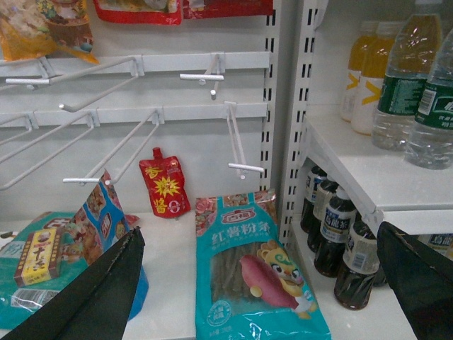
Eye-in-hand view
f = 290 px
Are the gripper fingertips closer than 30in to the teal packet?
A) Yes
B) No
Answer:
A)
